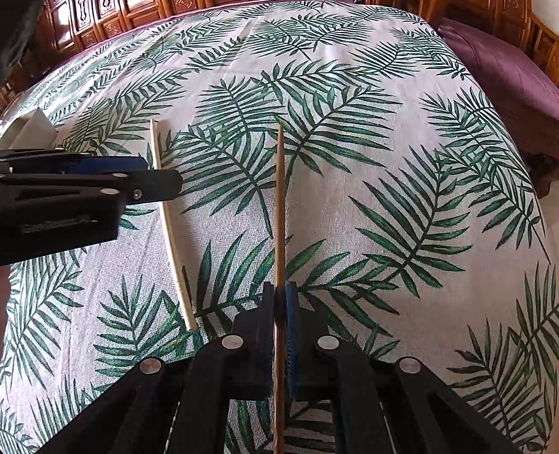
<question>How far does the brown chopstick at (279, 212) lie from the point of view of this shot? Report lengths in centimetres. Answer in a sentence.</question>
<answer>The z-distance from the camera to the brown chopstick at (279, 212) is 14.8 centimetres.</answer>
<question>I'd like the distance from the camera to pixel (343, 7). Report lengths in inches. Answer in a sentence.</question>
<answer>The depth of pixel (343, 7) is 13.4 inches.</answer>
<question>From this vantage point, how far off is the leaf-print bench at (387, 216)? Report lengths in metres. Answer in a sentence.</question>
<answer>From the lens, the leaf-print bench at (387, 216) is about 0.145 metres away.</answer>
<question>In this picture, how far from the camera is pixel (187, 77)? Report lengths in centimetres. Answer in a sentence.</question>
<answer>The distance between the lens and pixel (187, 77) is 25.2 centimetres.</answer>
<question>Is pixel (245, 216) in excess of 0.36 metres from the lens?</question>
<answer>Nope.</answer>
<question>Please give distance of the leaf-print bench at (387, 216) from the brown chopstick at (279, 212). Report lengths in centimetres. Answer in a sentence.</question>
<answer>The actual distance between the leaf-print bench at (387, 216) and the brown chopstick at (279, 212) is close to 6.3 centimetres.</answer>
